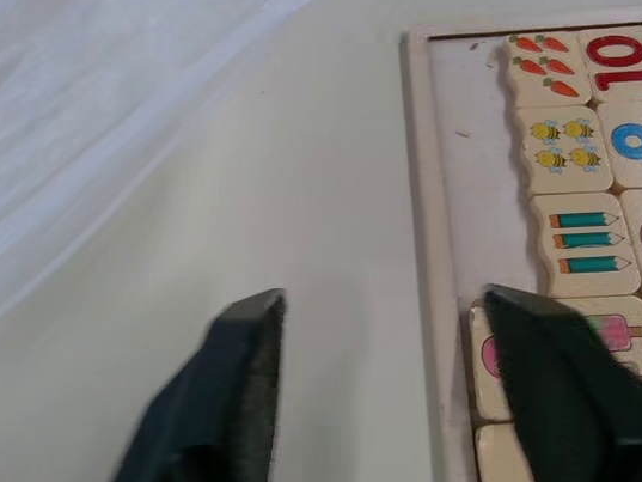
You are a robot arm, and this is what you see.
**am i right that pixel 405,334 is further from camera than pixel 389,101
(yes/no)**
No.

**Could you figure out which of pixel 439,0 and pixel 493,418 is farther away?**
Pixel 439,0.

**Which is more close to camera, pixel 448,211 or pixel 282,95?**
Pixel 448,211.

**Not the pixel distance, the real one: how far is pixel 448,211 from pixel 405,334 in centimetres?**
4.5 cm.

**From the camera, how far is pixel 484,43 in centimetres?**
18.8 cm.

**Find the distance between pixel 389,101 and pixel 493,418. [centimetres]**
12.0 cm.

